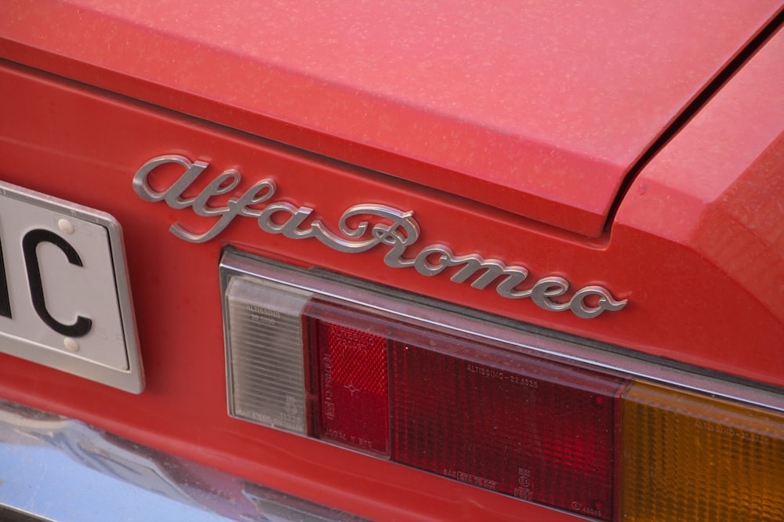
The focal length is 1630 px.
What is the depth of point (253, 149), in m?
0.937
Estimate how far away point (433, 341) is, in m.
0.943
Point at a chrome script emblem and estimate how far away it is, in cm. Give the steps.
Location: (357, 237)
Endpoints: (133, 178), (619, 307)
Apparent size = √((619 − 133)² + (307 − 178)²) = 503 px
True size ≈ 28.6 cm
Distance = focal length × true size ÷ apparent size = 1630 × 28.6 ÷ 503 = 92.7 cm
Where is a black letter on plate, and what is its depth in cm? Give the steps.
Location: (38, 285)
Endpoints: (34, 230), (69, 336)
Apparent size = √((69 − 34)² + (336 − 230)²) = 112 px
True size ≈ 7.1 cm
Distance = focal length × true size ÷ apparent size = 1630 × 7.1 ÷ 112 = 103.3 cm
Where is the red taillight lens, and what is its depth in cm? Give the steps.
Location: (464, 408)
Endpoints: (311, 357), (612, 460)
Apparent size = √((612 − 311)² + (460 − 357)²) = 318 px
True size ≈ 18.7 cm
Distance = focal length × true size ÷ apparent size = 1630 × 18.7 ÷ 318 = 95.9 cm
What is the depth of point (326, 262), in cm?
95.8
